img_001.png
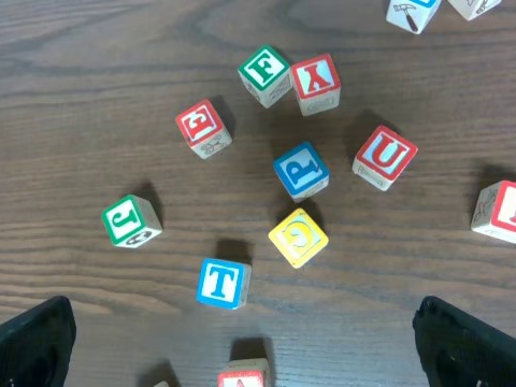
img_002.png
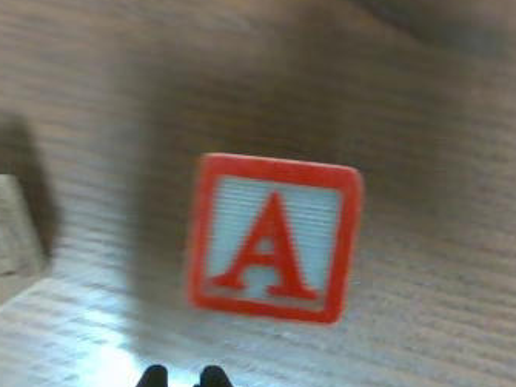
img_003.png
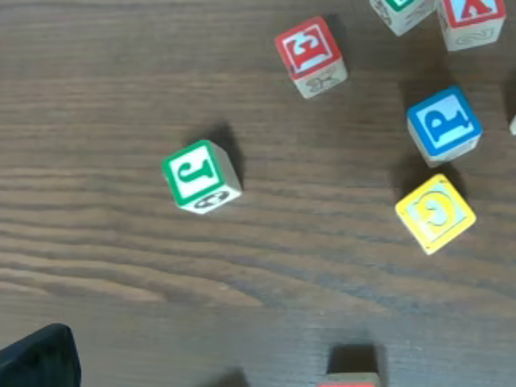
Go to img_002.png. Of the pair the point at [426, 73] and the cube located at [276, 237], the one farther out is the point at [426, 73].
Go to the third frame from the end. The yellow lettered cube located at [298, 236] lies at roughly 236 mm from the camera.
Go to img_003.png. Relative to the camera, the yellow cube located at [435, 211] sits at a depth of 251 mm.
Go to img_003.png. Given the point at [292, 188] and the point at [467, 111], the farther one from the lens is the point at [292, 188].
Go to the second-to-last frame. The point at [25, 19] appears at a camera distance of 119 mm.
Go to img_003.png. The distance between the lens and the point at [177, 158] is 296 mm.
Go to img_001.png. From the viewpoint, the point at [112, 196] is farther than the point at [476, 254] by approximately 56 mm.
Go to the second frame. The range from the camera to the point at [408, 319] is 128 mm.
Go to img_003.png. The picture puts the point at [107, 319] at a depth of 327 mm.
